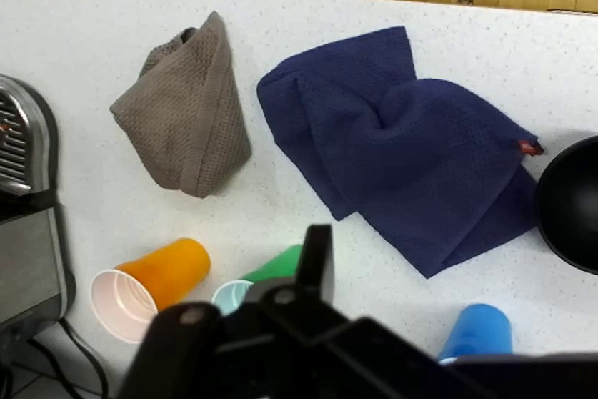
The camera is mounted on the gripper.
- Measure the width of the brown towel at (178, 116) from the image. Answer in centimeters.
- 12.7 centimeters
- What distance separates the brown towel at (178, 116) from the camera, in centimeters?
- 55.2 centimeters
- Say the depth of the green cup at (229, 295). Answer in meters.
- 0.531 meters
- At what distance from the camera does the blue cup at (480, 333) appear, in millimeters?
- 501 millimeters
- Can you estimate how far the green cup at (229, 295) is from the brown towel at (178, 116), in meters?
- 0.195 meters
